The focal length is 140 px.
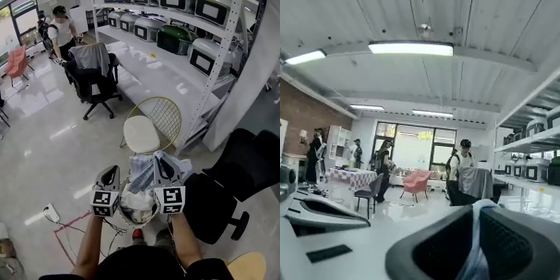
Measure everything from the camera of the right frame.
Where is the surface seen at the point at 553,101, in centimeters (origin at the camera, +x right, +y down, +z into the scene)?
(120.8, -39.1, 87.1)

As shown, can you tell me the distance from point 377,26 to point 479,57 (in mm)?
1551

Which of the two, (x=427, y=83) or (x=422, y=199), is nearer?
(x=427, y=83)

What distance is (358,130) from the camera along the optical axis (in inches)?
223.94

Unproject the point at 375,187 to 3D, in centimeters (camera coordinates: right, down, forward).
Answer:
(-79.1, 79.1, 249.6)

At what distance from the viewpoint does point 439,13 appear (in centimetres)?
138.9

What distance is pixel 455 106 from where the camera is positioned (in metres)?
3.623

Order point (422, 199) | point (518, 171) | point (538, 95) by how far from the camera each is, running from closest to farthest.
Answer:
point (538, 95) → point (518, 171) → point (422, 199)

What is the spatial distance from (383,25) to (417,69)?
1.109 meters

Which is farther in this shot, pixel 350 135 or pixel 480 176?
pixel 350 135

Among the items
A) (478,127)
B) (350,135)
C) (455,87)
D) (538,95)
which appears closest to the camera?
(538,95)

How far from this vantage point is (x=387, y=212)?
2.797 meters

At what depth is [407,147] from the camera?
203.92 inches

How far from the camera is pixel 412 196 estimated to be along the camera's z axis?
164.01 inches

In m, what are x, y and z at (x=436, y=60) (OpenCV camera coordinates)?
(0.211, -1.399, 2.323)

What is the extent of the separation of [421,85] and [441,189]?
3.646 metres

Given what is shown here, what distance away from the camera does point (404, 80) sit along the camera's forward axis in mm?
3271

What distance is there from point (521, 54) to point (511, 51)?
0.590 ft

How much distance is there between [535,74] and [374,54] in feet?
9.335

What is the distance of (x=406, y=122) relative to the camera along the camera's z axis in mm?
5283

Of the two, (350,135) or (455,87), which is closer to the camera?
(455,87)

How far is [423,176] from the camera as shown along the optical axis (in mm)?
4038

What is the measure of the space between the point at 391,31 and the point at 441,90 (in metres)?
1.773
